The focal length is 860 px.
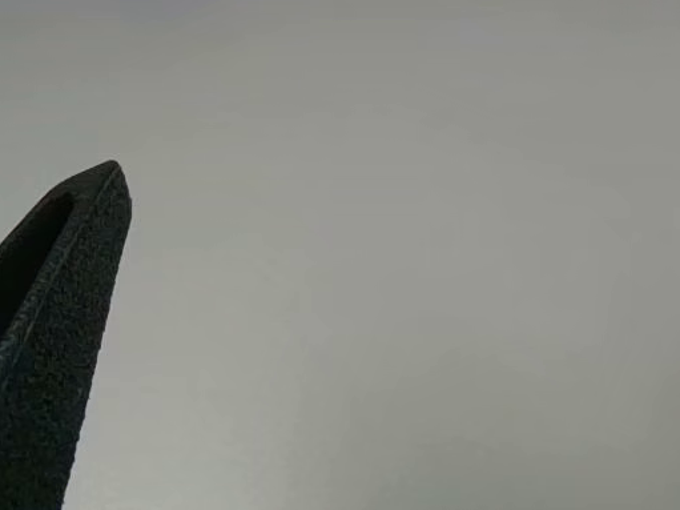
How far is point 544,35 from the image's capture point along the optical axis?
39.4cm

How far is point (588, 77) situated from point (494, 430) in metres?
0.19

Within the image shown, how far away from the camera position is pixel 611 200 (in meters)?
0.31

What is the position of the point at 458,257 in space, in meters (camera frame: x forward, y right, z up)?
(0.293, 0.041, -0.001)

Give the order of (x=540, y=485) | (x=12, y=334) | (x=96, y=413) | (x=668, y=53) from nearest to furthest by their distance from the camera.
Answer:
(x=12, y=334)
(x=540, y=485)
(x=96, y=413)
(x=668, y=53)

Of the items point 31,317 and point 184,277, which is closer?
point 31,317

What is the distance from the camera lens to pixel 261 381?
10.36 inches

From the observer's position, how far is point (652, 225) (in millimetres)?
296

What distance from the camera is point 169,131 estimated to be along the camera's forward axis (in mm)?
362

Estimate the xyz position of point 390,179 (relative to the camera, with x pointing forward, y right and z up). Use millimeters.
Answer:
(327, 20, 29)

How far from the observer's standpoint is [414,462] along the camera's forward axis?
0.24m

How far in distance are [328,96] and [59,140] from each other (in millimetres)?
113

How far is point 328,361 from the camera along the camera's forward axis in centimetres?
26.6

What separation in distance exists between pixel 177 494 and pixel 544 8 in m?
0.29

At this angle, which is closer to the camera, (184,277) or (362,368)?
(362,368)

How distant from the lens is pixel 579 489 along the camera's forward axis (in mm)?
226

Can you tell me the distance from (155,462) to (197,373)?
0.103 ft

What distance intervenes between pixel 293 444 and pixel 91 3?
30.1 centimetres

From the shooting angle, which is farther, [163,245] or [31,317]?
[163,245]

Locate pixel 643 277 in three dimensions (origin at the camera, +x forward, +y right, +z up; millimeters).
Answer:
(278, 101, -8)

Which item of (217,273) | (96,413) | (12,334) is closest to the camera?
(12,334)

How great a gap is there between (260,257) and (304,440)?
7.7 cm

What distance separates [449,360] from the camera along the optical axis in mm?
262
